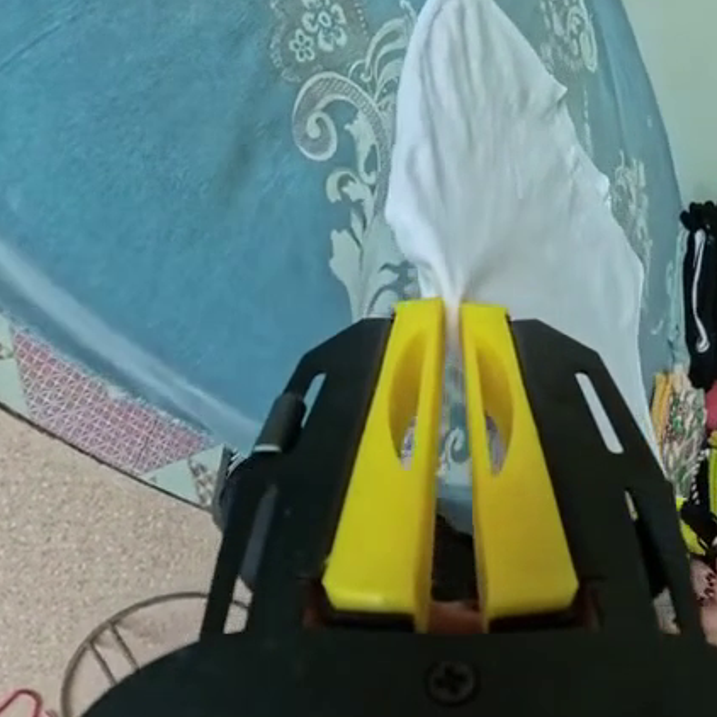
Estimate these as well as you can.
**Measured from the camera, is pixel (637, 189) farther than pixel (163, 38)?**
yes

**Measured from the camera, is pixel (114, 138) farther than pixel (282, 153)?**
no

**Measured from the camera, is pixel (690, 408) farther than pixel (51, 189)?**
yes

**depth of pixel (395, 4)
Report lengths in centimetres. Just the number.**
38.9

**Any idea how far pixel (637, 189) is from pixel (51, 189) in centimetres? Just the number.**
119.2

